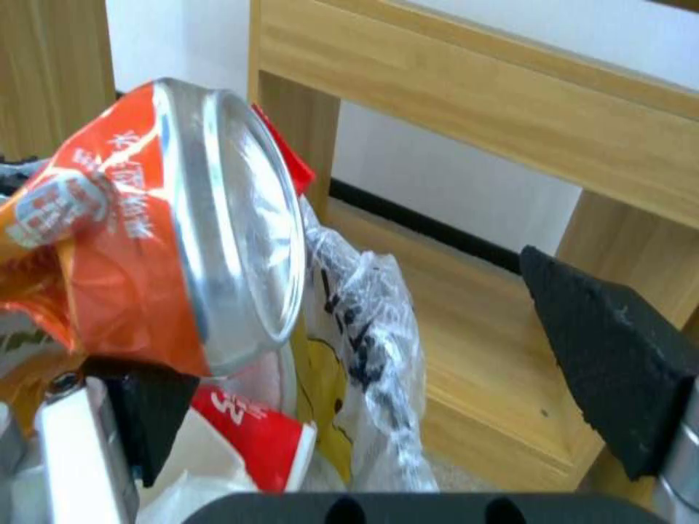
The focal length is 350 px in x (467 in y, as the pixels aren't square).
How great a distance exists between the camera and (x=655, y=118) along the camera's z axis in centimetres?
33.9

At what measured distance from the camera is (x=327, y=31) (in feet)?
1.290

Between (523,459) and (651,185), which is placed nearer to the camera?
(651,185)

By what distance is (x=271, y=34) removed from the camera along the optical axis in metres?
0.410

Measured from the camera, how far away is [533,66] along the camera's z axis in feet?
1.155

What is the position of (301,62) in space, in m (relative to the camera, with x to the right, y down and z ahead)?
(-0.056, -0.173, 0.411)

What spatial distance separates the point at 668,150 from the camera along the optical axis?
1.133 ft

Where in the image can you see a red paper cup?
(248, 429)

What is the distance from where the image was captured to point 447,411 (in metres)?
0.533

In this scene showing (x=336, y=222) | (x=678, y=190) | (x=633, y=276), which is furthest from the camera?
(x=336, y=222)

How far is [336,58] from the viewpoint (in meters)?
0.400

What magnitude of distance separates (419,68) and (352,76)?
0.247ft

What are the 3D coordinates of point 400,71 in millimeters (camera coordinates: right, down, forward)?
(55, -156, 387)

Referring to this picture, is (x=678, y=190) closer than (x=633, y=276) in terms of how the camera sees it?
Yes

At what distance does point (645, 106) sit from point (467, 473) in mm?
443

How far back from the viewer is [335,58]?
0.400 m

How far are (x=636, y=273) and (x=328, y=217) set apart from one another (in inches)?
22.44

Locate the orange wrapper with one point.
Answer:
[124, 240]
